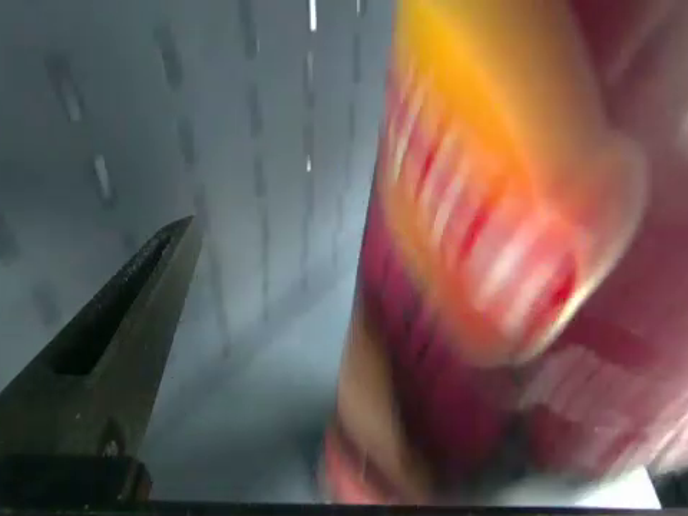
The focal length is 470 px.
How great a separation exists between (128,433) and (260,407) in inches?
4.45

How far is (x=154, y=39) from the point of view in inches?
4.33

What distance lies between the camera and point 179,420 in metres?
0.190

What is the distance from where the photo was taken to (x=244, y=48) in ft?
0.430

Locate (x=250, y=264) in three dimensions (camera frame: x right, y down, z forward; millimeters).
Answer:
(-37, 3, 188)

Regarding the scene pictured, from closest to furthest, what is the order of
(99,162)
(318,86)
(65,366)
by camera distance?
1. (65,366)
2. (99,162)
3. (318,86)

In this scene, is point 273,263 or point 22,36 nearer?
point 22,36

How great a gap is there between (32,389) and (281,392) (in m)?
0.134

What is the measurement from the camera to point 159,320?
10.3cm

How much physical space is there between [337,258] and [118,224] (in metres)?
0.125

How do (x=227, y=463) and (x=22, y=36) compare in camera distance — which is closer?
(x=22, y=36)

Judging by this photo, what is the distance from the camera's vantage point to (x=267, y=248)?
0.191m

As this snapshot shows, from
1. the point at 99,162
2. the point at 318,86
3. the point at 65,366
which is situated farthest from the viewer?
the point at 318,86

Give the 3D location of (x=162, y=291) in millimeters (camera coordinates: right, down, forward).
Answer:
(-39, 7, 104)

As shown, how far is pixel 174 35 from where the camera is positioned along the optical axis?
113 mm

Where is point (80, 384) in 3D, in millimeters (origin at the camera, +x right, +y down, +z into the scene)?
(-43, 21, 77)

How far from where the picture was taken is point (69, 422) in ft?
0.233

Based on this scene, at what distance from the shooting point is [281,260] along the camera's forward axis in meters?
0.204

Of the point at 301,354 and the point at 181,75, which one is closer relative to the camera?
the point at 181,75

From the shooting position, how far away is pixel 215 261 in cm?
17.0

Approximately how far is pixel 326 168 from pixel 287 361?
0.086 meters

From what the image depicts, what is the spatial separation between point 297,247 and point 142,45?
0.111 meters
